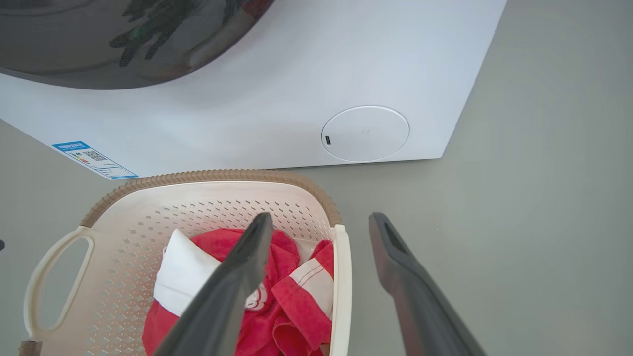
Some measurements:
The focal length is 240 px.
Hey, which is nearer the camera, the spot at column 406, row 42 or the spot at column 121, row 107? The spot at column 406, row 42
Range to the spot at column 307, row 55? About 19.5 cm
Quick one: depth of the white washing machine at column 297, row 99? About 24.2 cm
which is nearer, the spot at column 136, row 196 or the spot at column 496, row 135 The spot at column 136, row 196
